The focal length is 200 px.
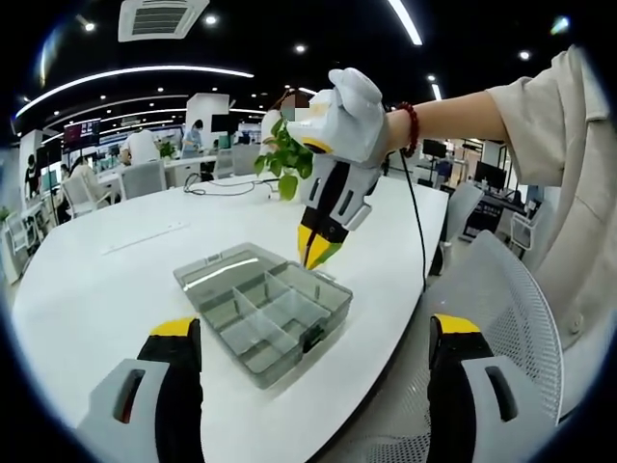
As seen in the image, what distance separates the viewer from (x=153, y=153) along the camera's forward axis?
1578 mm

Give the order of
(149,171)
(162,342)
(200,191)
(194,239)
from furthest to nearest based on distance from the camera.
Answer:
(149,171) → (200,191) → (194,239) → (162,342)

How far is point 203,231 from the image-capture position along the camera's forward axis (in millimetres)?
475

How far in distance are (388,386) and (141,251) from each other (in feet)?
1.773

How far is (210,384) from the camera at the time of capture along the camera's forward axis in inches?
5.85

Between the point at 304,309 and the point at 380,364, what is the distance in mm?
118

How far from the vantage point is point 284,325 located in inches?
9.62

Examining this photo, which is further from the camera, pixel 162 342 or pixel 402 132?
pixel 402 132

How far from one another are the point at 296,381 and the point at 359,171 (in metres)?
0.225

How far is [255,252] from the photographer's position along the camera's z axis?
354mm

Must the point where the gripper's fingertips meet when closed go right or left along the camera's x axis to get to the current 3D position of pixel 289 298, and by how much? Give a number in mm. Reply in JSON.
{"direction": "left", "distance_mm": 34}

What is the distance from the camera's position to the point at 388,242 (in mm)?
499

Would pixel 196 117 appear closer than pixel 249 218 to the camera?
No

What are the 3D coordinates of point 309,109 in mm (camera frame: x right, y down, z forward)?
(-3, -97, 143)

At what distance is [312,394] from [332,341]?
0.078 meters

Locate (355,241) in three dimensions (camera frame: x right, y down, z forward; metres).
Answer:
(0.103, 0.027, 0.493)

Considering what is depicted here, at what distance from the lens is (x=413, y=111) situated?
16.9 cm

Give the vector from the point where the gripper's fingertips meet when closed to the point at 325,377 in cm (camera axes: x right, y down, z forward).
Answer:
(0.9, 10.1, 6.3)

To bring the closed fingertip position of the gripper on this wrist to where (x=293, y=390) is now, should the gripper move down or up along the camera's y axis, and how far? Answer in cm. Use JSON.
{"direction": "down", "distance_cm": 10.6}

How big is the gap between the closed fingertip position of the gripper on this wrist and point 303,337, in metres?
0.083

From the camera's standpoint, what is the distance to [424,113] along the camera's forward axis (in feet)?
0.548

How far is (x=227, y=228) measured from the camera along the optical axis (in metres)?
0.509

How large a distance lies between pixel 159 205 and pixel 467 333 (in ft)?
2.998

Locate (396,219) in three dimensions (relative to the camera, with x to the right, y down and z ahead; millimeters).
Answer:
(292, -39, 673)

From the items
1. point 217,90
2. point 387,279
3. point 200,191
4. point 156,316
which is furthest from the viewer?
point 217,90

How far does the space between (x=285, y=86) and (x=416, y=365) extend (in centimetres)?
580.5

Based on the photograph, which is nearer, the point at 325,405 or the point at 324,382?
the point at 325,405
